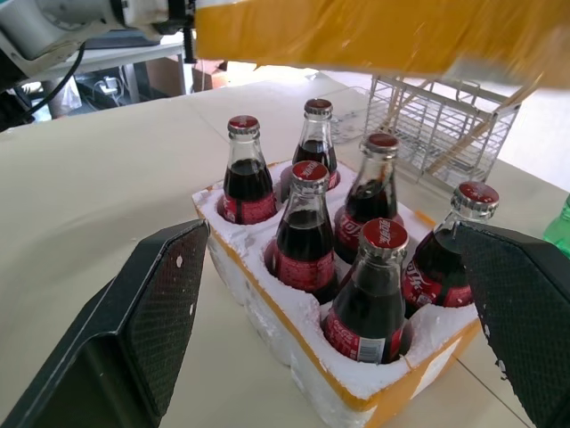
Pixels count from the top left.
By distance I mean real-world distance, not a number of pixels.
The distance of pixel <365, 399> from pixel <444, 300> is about ninety-seven millimetres.
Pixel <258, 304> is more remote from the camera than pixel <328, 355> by seventy-two millimetres.
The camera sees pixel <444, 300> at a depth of two hundred fifty-seven millimetres.
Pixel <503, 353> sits seventy-seven millimetres from the camera.
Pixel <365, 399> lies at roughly two hundred ten millimetres from the camera.
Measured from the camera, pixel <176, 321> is seventy-seven millimetres away.
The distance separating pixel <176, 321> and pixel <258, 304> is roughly two hundred thirty-four millimetres.
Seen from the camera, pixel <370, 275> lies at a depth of two hundred seven millimetres.
